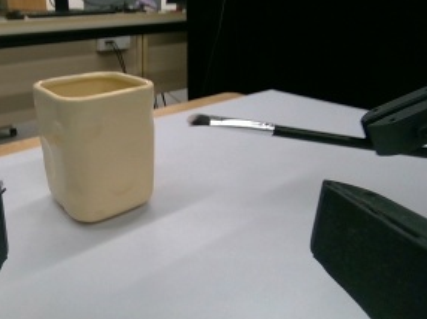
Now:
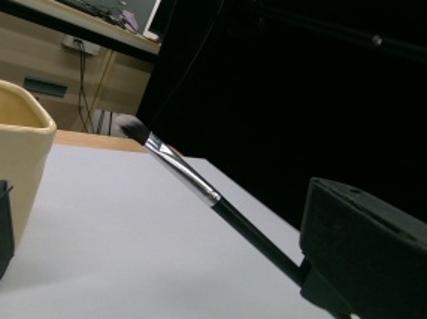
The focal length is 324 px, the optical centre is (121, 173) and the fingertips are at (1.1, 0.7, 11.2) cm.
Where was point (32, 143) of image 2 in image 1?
[143, 97]
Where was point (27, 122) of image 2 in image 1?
[132, 86]
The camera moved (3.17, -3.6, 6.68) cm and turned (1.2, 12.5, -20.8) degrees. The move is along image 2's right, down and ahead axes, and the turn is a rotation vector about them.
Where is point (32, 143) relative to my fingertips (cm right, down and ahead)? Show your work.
Match in image 1: (143, 97)
Lens distortion: small
Corrected for the turn = (143, 97) rotated by (-1.2, -12.5, 20.8) degrees = (98, 104)
Parallax in x = 98 - 32 = 66 px
Pixels from centre = 98 - 121 = -23 px
Depth = (focal length · move right - pixels from centre · move ahead) / parallax = (324 · 3.17 - (-23) · 6.68) / 66 = (1027.08 - (-153.64)) / 66 = 1180.72 / 66 = 17.9 cm
Right of the camera = (x - centre x) · depth / focal length = (32 - 121) · 17.9 / 324 = -4.9 cm
Down from the camera = (y - centre y) · depth / focal length = (143 - 173) · 17.9 / 324 = -1.7 cm
Offset = (right, down, depth) - fingertips = (-4.9, -1.7, 17.9) - (1.1, 0.7, 11.2) = (-6.0, -2.4, 6.7) cm
Between the fingers? no
